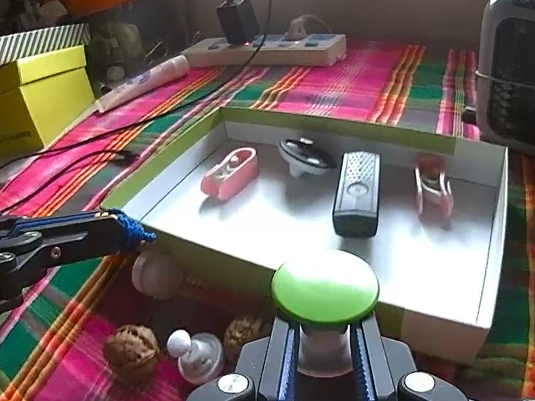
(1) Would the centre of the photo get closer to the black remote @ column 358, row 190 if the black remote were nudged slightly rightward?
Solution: no
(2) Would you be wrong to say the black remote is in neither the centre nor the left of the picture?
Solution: no
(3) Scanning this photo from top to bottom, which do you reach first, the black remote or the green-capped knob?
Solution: the black remote
